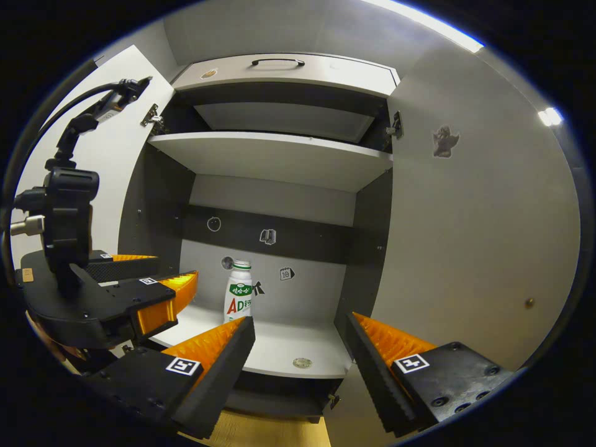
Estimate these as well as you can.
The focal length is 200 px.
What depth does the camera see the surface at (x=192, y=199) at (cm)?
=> 51.3
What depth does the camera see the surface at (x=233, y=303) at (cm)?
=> 34.7
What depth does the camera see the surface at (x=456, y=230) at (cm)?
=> 13.3
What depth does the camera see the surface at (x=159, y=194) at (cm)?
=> 37.7
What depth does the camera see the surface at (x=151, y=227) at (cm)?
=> 36.3
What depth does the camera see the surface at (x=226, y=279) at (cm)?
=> 49.8
